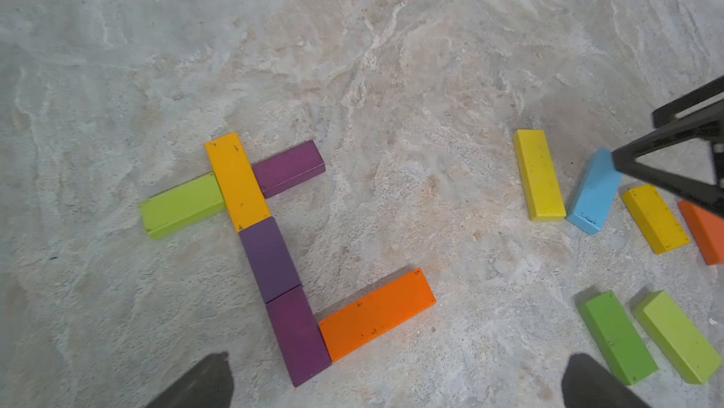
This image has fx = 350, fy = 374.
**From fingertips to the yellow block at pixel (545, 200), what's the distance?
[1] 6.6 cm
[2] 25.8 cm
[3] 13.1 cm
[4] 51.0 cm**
2

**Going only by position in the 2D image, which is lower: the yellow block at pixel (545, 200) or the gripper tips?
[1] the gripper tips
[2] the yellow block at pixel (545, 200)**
1

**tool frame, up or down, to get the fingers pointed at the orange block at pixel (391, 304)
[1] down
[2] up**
1

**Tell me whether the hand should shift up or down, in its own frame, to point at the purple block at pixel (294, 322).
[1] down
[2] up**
1

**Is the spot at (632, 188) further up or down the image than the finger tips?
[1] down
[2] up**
2

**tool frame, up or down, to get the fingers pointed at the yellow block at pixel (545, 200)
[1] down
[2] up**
1

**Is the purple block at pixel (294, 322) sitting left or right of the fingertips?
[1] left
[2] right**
1

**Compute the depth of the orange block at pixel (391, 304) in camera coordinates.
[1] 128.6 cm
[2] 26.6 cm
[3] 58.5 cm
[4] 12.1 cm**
2

